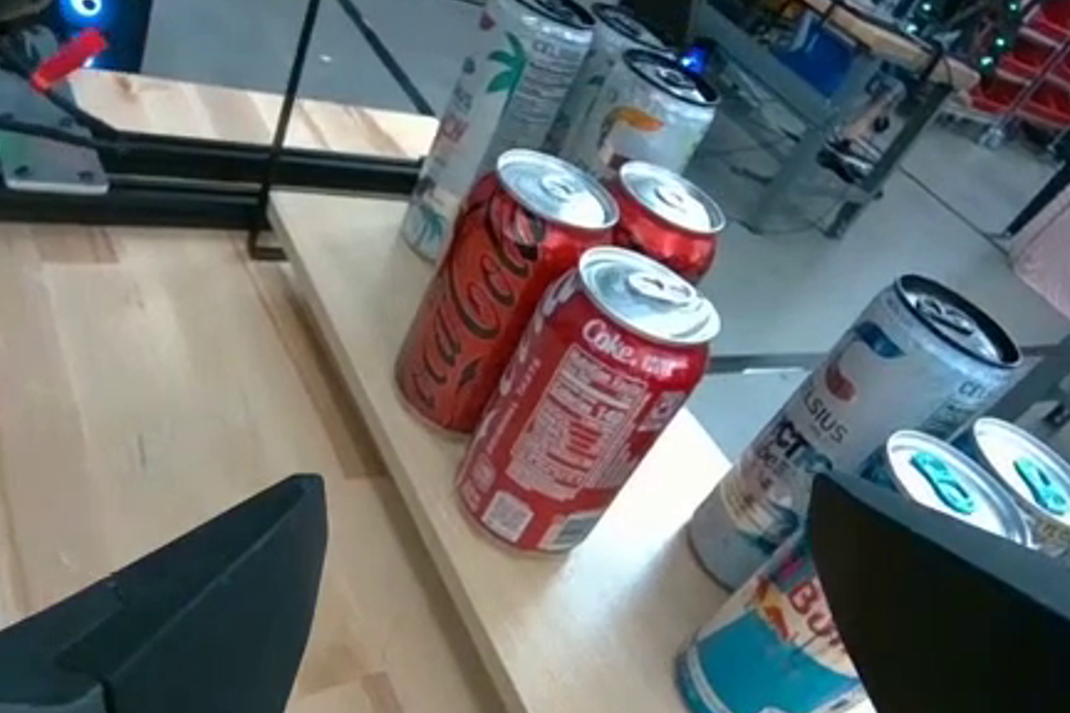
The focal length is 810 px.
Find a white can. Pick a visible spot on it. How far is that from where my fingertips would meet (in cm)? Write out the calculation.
Where the fingertips would meet: pixel (587, 514), depth ≈ 10.9 cm
White can: pixel (650, 115), depth ≈ 40.1 cm
Forward = object depth − fingertip depth = 40.1 − 10.9 = 29.2 cm
Right of the fingertips ≈ 6.0 cm
Down from the fingertips ≈ -14.9 cm
Straight-line distance = √(forward² + right² + down²) = √(29.2² + 6.0² + (-14.9)²) = 33.3 cm
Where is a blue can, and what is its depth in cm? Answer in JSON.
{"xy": [766, 672], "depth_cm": 28.9}
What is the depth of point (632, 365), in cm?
27.7
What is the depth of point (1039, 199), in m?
4.15
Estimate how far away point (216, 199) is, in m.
0.49
